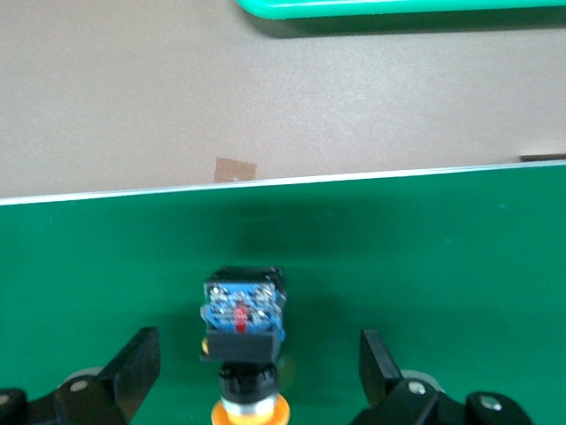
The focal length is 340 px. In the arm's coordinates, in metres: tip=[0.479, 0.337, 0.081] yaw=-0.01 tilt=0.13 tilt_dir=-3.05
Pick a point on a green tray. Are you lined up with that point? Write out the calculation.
Green tray: at (443, 260)
Spot straight below the gripper: (262, 338)
Gap right in the image ≈ 0.088 m
Gap up in the image ≈ 0.036 m
Image right, in the arm's axes = (cos(yaw), sin(yaw)) = (cos(-0.01), sin(-0.01)) = (1.000, -0.010)
Image up, in the arm's axes = (-sin(yaw), cos(yaw)) = (0.010, 1.000)
Move = gap right * image right + gap up * image up = 0.088 * (1.000, -0.010) + 0.036 * (0.010, 1.000) = (0.088, 0.035) m
New position = tip + move = (0.479, 0.337) + (0.088, 0.035) = (0.567, 0.372) m
Distance to move = sqrt(0.088^2 + 0.035^2) = 0.095 m
Lined up (within 0.02 m)? 0.095 >= 0.02, so no
